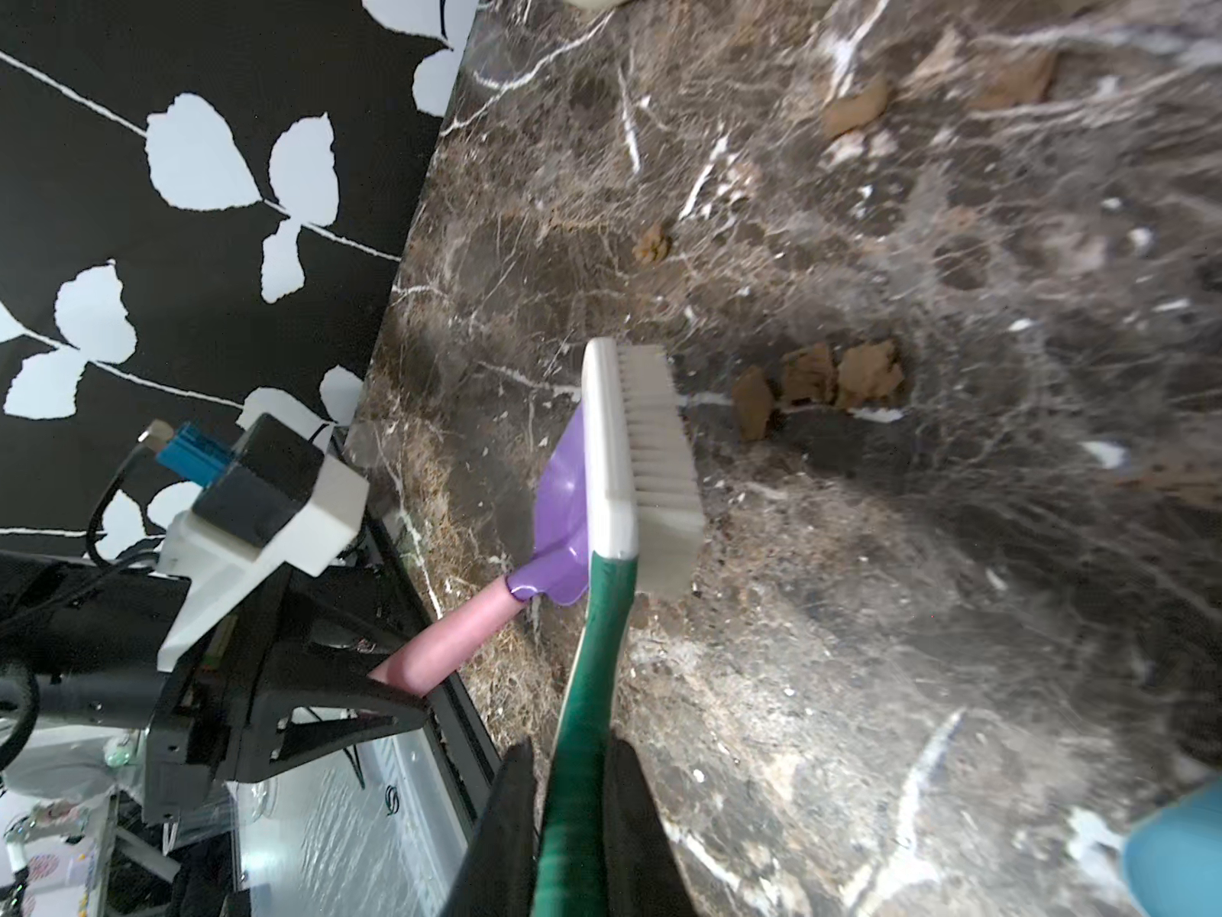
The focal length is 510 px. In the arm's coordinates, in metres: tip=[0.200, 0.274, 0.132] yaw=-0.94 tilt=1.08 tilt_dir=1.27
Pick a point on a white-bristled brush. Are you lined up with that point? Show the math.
White-bristled brush: pixel (644, 461)
Spot straight below the gripper: (839, 719)
Error right in the image ~ -0.004 m
Error up in the image ~ 0.064 m
Image right, in the arm's axes = (cos(yaw), sin(yaw)) = (cos(-0.94), sin(-0.94)) = (0.590, -0.808)
Image up, in the arm's axes = (-sin(yaw), cos(yaw)) = (0.808, 0.590)
Move = error right * image right + error up * image up = -0.004 * (0.590, -0.808) + 0.064 * (0.808, 0.590) = (0.049, 0.041) m
Target = tip + move = (0.200, 0.274) + (0.049, 0.041) = (0.249, 0.315) m
Length of the move = sqrt(0.049**2 + 0.041**2) = 0.064 m
Lined up (within 0.02 m)? 0.064 >= 0.02, so no
